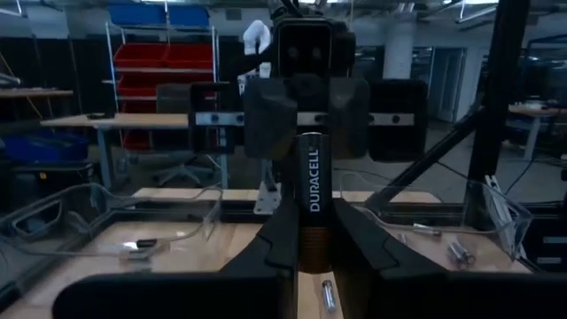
Question: how far away is point (201,37) from the camera in this shot
Answer: Close to 3.47 metres.

Question: Given point (339,287) and point (190,62), return the one farther from the camera.
Answer: Point (190,62) lies farther out.

Question: Work out how far point (176,78) is from the camera's viewpoint.
Answer: It's 3.39 metres away.

Question: Guess how far point (550,192) is from the lens.
Answer: Point (550,192) sits about 2.84 metres away.

Question: Point (79,30) is how far from the camera?
Answer: About 3.75 metres from the camera.

